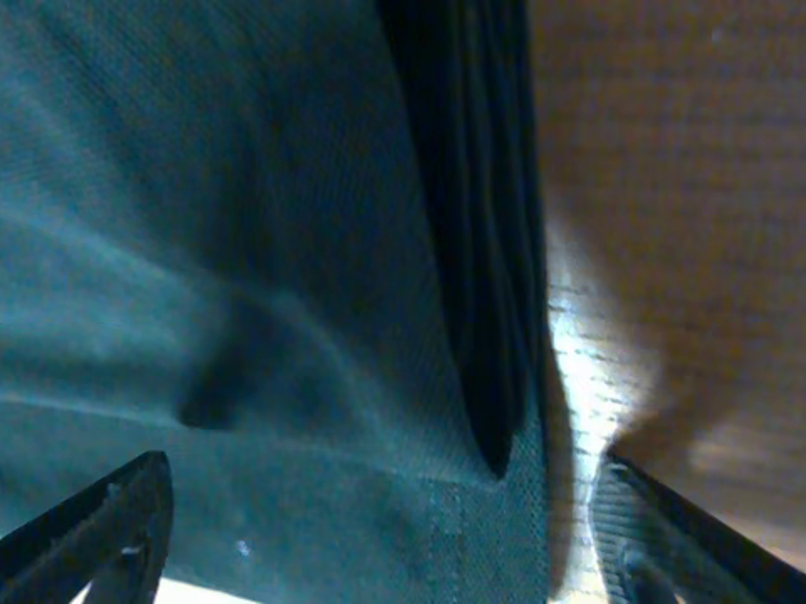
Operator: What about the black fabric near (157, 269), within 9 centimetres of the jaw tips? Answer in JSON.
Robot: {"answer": true}
